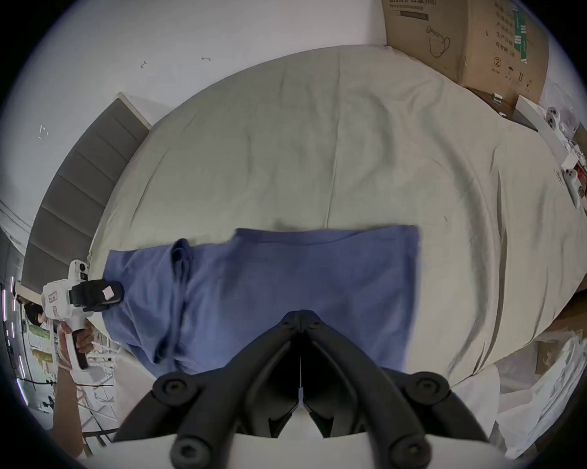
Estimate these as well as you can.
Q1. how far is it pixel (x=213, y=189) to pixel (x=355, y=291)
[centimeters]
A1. I'd say 25.4 centimeters.

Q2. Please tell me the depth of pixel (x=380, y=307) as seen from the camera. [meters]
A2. Looks like 0.143 meters.

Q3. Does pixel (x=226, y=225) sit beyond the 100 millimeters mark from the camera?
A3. yes

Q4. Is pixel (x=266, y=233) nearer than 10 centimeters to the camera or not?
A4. no

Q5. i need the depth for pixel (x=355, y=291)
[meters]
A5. Close to 0.154 meters.

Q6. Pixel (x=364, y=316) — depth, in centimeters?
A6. About 14.4 centimeters.

